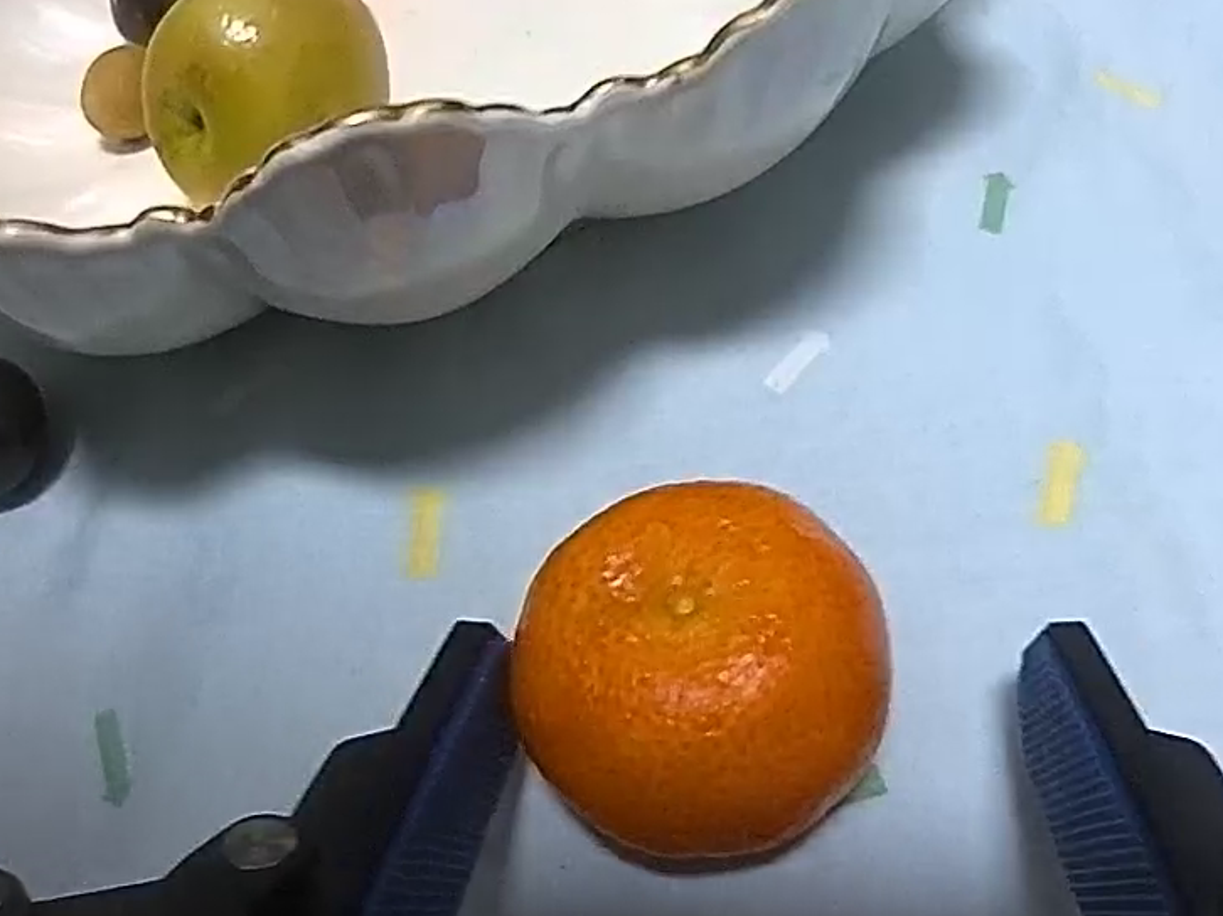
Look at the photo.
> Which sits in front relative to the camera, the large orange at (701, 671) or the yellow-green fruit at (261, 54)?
large orange
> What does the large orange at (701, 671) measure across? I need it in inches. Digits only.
1.6
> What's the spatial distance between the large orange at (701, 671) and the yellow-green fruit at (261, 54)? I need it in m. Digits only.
0.127
